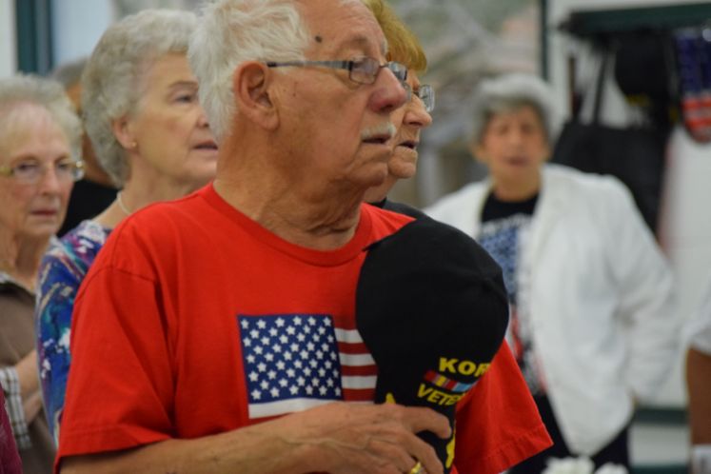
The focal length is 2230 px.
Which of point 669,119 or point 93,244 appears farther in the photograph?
point 669,119

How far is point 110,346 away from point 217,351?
0.15 metres

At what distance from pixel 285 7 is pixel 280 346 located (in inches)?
19.1

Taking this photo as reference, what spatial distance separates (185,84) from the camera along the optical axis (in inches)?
178

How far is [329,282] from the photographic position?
3190 millimetres

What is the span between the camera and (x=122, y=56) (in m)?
4.54

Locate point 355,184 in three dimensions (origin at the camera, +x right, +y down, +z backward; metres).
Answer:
(0.00, -0.08, -3.19)

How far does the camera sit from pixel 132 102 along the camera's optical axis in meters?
4.56

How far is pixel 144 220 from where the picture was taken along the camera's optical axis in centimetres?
316

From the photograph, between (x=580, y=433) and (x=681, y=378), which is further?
(x=681, y=378)

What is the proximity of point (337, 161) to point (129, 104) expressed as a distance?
1492mm

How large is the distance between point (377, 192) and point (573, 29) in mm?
7815

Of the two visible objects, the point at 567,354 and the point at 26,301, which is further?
the point at 567,354

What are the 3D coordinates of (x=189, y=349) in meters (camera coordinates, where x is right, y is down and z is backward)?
(-0.23, 0.15, -3.03)

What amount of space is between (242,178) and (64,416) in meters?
0.47

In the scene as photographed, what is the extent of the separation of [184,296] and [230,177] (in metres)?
0.28

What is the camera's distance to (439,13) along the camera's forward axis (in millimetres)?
11981

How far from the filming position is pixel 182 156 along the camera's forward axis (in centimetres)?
452

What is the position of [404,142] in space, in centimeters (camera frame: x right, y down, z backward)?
(8, -16, -380)

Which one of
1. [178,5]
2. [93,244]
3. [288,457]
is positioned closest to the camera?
[288,457]

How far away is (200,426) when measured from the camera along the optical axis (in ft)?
10.00

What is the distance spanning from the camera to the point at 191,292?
307 centimetres

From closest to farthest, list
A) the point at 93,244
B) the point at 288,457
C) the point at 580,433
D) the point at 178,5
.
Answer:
the point at 288,457
the point at 93,244
the point at 580,433
the point at 178,5
